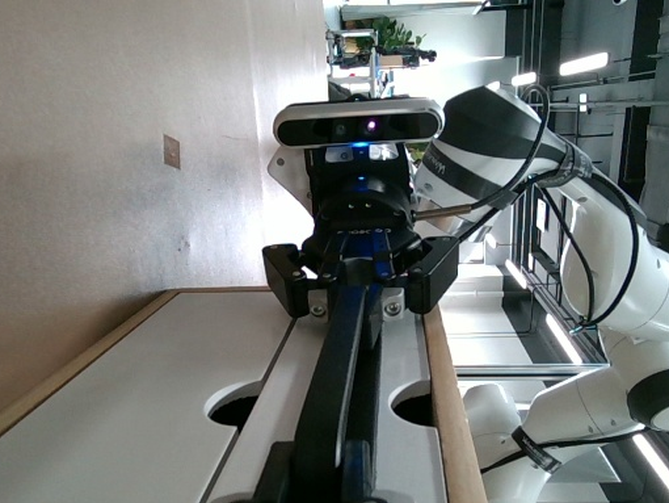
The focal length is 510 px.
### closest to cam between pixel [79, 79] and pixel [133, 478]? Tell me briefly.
I'd say pixel [133, 478].

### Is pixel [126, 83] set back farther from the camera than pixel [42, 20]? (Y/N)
Y

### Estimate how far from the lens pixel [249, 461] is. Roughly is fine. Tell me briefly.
Around 18cm.

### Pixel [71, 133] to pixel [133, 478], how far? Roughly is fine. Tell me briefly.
20cm

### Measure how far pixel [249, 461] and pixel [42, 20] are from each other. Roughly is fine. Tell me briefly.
approx 25cm

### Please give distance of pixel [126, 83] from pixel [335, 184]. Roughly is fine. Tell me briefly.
My estimate is 16cm.

